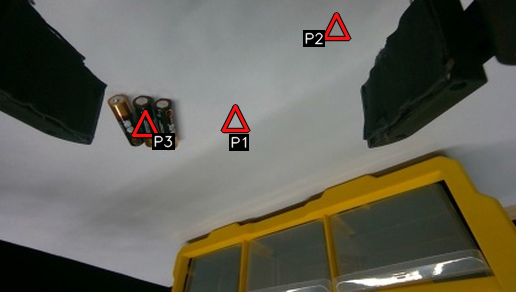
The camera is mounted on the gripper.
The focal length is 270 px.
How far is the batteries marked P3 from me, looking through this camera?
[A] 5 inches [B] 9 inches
[B]

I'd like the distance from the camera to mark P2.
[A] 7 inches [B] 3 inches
[A]

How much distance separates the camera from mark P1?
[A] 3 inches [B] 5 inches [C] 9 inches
[C]

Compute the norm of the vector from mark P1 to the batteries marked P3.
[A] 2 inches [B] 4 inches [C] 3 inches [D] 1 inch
[C]

